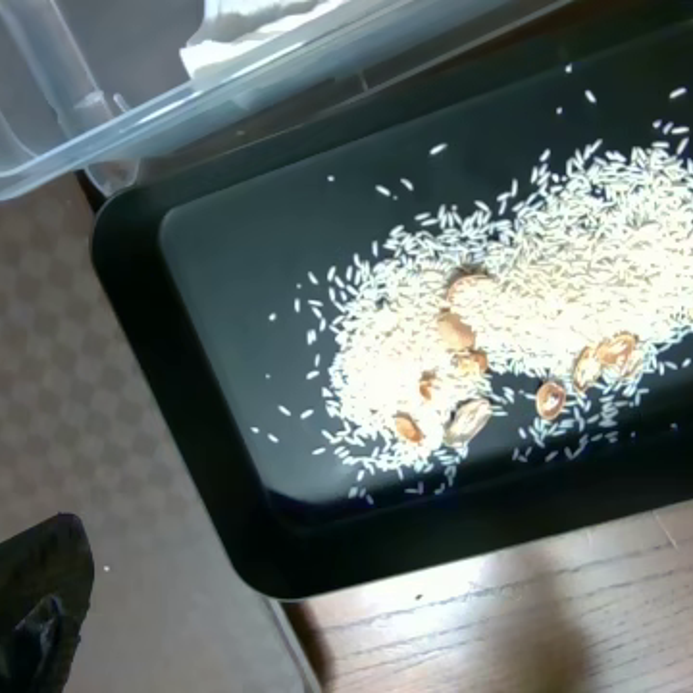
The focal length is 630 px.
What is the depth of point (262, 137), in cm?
25.4
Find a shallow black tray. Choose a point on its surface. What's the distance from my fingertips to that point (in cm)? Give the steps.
Where the fingertips would meet: at (389, 573), depth: about 9.5 cm
Shallow black tray: at (210, 239), depth: about 27.5 cm
Forward = object depth - fingertip depth = 27.5 - 9.5 = 18.0 cm
Right of the fingertips: about -7.9 cm
Down from the fingertips: about -8.1 cm
Distance = sqrt(forward^2 + right^2 + down^2) = sqrt(18.0^2 + (-7.9)^2 + (-8.1)^2) = 21.3 cm
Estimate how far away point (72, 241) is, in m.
0.278
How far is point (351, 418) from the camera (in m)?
0.293
